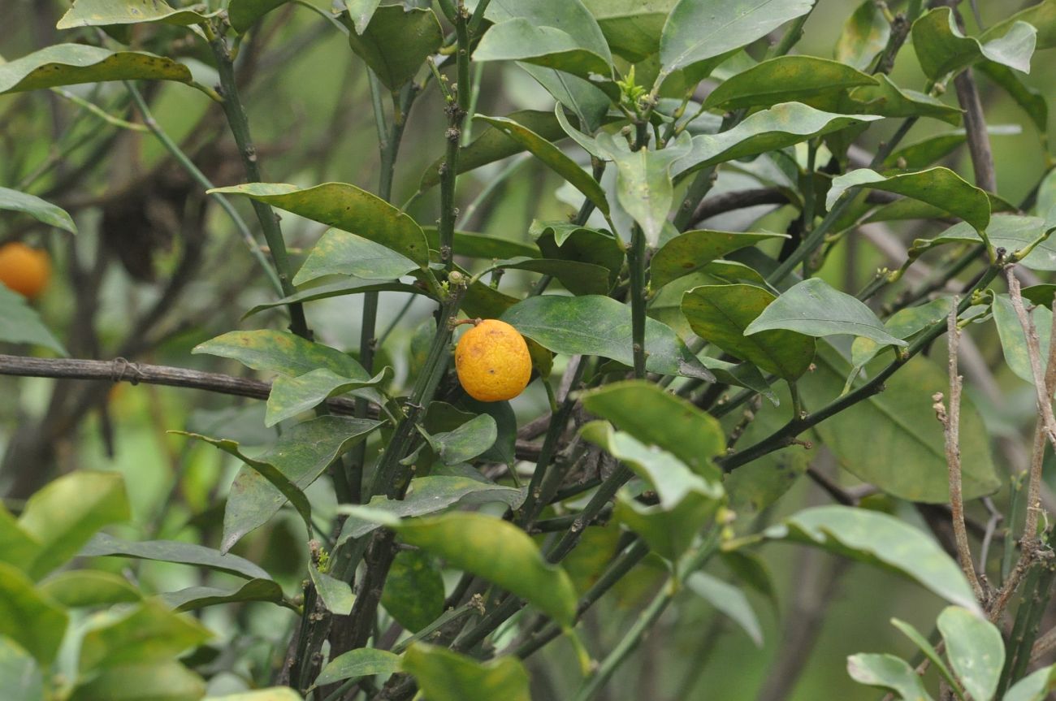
Operator: Estimate the blemished orange fruit @ (492, 361)'s real width, not how big it looks in the image.
Robot: approx. 0.026 m
Operator: For my lab report, what is the width of the bare twig @ (956, 454)?
Robot: approx. 0.004 m
Operator: What distance is there between the blemished orange fruit @ (492, 361) and the green leaf @ (489, 556)?
Robot: approx. 0.129 m
Operator: The green leaf @ (489, 556) length?
Robot: approx. 0.065 m
